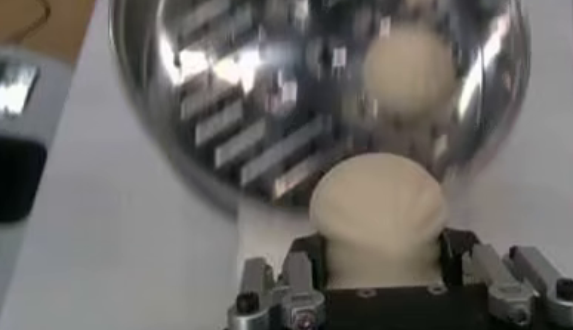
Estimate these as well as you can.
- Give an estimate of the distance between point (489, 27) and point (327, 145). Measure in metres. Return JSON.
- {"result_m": 0.164}
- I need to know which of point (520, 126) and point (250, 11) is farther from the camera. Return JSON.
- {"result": "point (520, 126)"}
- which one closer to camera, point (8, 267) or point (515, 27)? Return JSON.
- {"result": "point (515, 27)"}
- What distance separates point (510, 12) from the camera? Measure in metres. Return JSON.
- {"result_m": 0.352}
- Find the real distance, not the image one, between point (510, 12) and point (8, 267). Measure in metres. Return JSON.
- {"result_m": 0.978}
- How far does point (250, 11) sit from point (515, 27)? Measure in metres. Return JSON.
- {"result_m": 0.218}
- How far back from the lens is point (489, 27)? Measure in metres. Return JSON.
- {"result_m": 0.373}
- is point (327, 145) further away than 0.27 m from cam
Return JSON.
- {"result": true}
